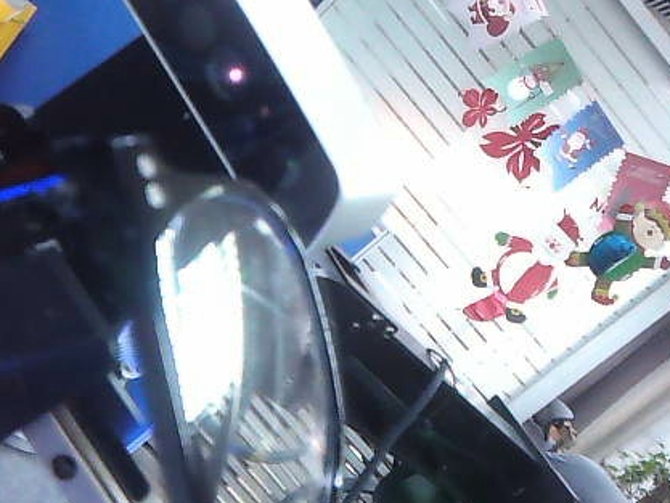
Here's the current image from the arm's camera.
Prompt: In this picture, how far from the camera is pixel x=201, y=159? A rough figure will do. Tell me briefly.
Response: Maybe 16cm.

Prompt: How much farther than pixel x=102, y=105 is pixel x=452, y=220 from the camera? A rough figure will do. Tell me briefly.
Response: 193cm more distance.

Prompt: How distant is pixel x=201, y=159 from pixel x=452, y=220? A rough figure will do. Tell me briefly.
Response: I get 197cm.

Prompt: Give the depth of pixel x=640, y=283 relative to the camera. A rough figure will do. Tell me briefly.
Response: Roughly 208cm.

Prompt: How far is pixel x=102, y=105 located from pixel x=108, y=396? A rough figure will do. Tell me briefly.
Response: About 7cm, straight-line.

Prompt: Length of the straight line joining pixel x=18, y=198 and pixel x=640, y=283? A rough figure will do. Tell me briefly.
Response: I get 214cm.

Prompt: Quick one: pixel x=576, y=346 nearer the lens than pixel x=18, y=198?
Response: no

